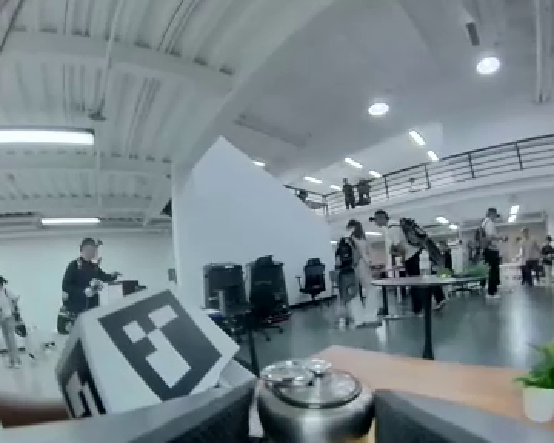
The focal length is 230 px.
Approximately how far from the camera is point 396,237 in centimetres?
244.4

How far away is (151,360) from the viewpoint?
0.12m

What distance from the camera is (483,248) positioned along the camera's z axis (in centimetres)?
291.0

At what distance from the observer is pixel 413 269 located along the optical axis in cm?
236.1
